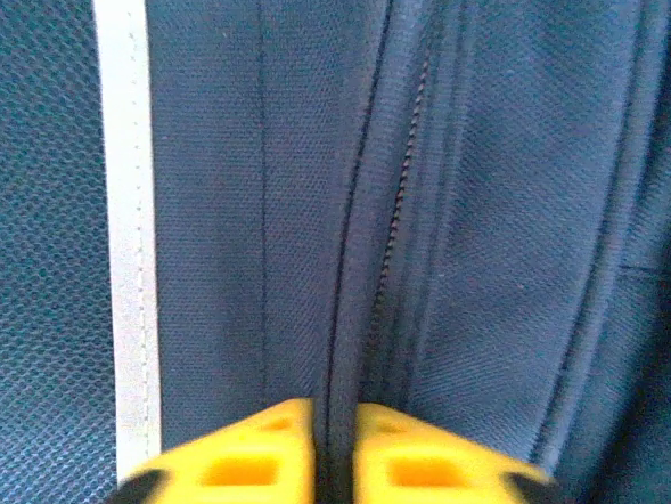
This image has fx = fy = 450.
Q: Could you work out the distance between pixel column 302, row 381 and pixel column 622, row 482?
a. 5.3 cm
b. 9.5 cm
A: b.
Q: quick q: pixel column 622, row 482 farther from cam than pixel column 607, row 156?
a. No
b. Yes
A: b.
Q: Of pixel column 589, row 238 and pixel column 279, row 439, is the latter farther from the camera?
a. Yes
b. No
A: b.
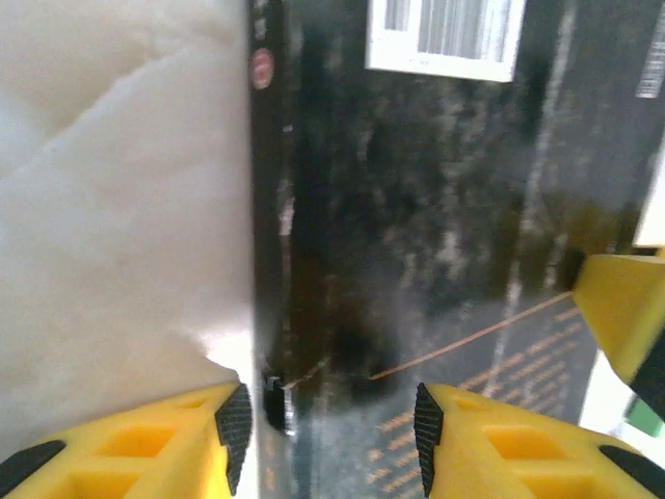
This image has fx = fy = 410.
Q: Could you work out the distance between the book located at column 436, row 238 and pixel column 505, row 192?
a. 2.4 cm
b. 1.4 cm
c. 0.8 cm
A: a.
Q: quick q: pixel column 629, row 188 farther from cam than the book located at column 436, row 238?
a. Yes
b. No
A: a.
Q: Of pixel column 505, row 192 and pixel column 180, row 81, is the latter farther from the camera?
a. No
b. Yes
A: a.
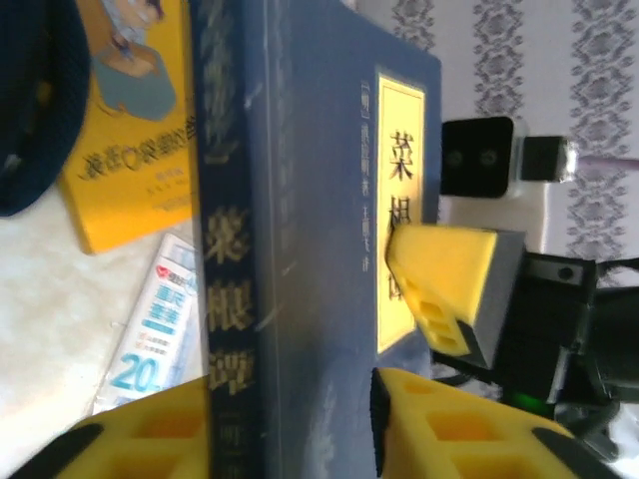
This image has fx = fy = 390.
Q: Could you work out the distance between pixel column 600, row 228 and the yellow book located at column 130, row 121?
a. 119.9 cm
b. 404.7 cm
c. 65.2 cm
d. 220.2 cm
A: c.
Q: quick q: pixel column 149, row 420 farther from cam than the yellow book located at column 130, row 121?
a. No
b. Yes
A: a.
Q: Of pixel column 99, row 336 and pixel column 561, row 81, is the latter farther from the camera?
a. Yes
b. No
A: a.
